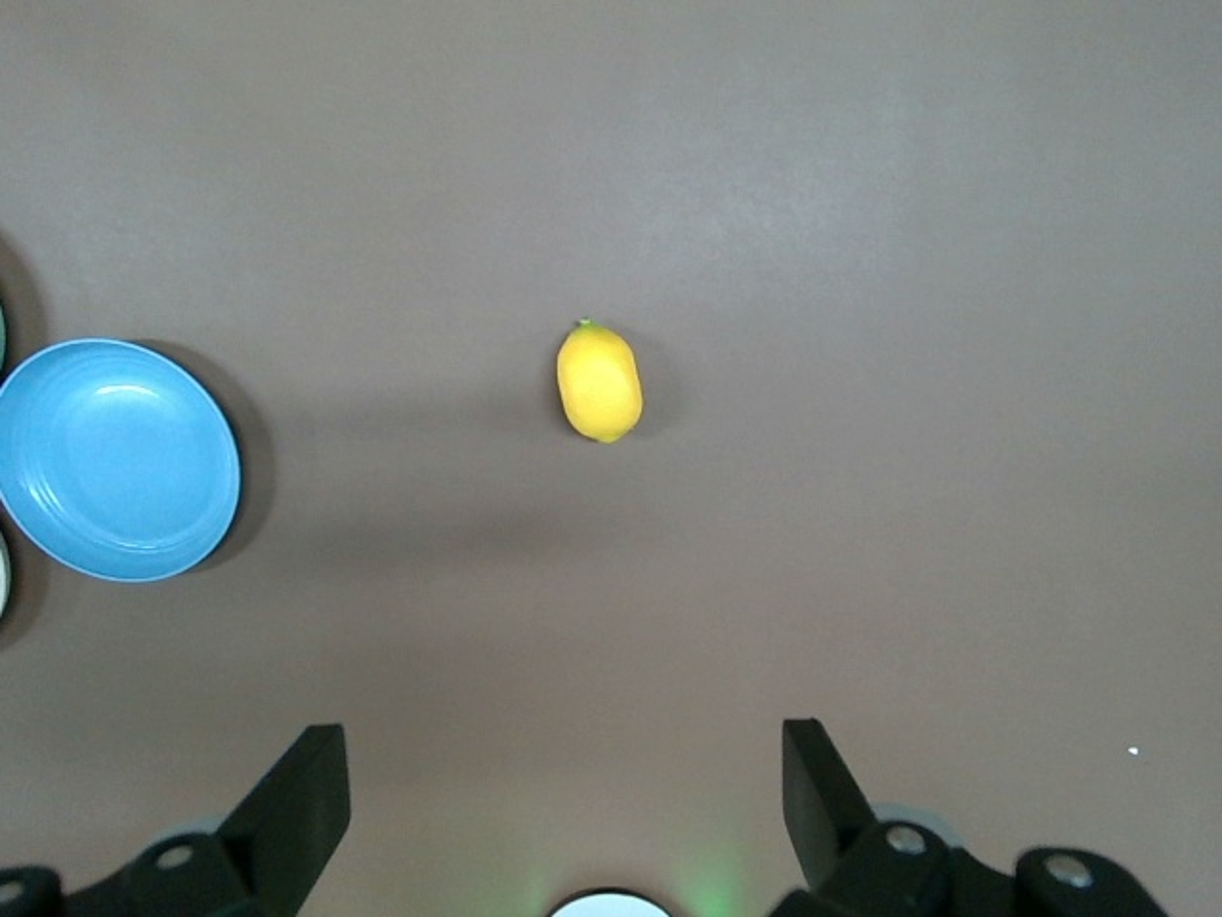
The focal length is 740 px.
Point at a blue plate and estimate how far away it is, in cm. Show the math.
Pixel: (121, 472)
Edges: (120, 342), (120, 579)
Apparent size = 579 - 342 = 237 px
Real size: about 19.4 cm
Depth = focal length * real size / apparent size = 740 * 19.4 / 237 = 60.6 cm
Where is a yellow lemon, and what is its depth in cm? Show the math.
Pixel: (596, 363)
Edges: (586, 320), (611, 442)
Apparent size = sqrt((611 - 586)^2 + (442 - 320)^2) = 125 px
Real size: about 9.1 cm
Depth = focal length * real size / apparent size = 740 * 9.1 / 125 = 53.9 cm
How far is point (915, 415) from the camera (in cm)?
58.7
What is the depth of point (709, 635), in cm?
63.2
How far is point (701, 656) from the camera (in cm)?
63.6
